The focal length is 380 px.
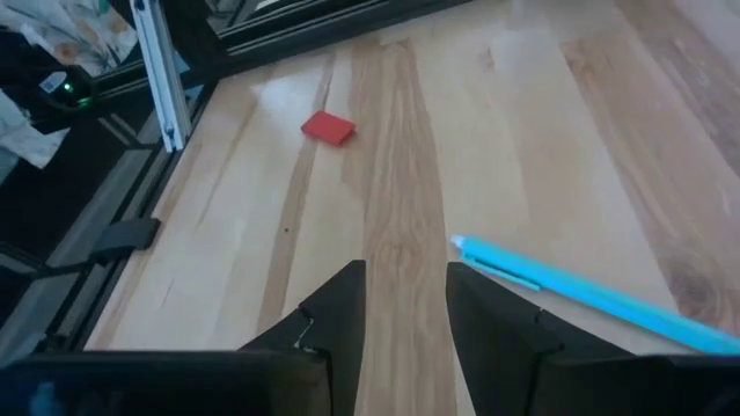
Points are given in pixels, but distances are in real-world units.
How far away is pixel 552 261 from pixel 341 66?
254 millimetres

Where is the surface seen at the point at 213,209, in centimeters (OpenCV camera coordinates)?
(-11.5, 0.1, 27.8)

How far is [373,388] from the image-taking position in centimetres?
16.3

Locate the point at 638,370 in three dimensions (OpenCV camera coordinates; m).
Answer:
(0.029, 0.017, 0.040)

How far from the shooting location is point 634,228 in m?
0.17

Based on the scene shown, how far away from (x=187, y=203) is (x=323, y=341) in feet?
0.89

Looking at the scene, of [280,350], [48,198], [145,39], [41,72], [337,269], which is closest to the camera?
[280,350]

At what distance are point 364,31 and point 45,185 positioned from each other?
6.612 feet

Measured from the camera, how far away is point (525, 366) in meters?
0.06

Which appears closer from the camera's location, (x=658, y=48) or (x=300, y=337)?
(x=300, y=337)

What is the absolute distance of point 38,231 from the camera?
66.26 inches

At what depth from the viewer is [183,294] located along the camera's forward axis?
0.773 feet

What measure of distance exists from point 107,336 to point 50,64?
0.41 m

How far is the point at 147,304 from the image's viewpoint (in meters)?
0.24

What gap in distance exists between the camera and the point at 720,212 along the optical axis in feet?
0.52

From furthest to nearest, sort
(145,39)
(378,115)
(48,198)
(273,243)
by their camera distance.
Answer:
1. (48,198)
2. (145,39)
3. (378,115)
4. (273,243)

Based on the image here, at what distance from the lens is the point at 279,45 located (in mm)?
383

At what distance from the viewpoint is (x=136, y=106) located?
0.44 m

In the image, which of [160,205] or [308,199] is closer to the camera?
[308,199]

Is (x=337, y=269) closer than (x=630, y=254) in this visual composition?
No

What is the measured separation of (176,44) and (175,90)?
5.9 cm

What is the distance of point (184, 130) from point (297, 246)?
0.20 metres

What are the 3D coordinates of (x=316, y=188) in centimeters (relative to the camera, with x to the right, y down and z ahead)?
(-3.6, -1.3, 25.4)
